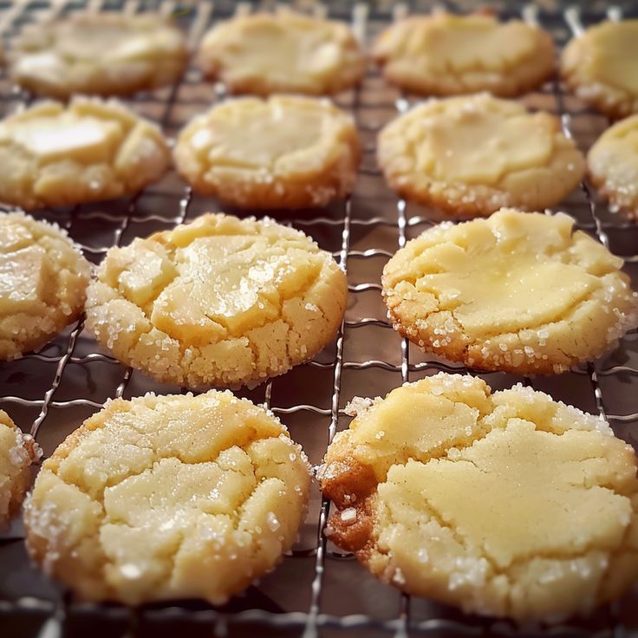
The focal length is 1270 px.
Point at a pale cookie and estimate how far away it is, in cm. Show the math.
Position in the image: (167, 499)
Endpoints: (27, 530), (308, 468)
Size in the image = √((308 − 27)² + (530 − 468)²) = 288 px
Real size ≈ 6.9 cm
Distance from the camera = focal length × real size ÷ size in the image = 1270 × 6.9 ÷ 288 = 30.4 cm
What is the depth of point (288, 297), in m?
0.358
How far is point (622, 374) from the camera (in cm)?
35.9
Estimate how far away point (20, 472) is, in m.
0.317
